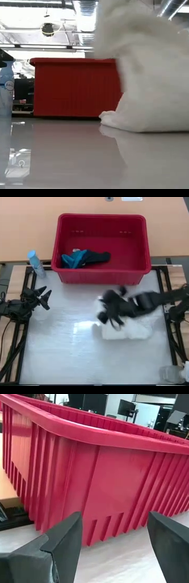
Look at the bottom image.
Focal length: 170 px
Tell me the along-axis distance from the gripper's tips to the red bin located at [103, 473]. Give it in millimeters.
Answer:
The approach depth from the fingertips to the red bin located at [103, 473] is about 126 mm.
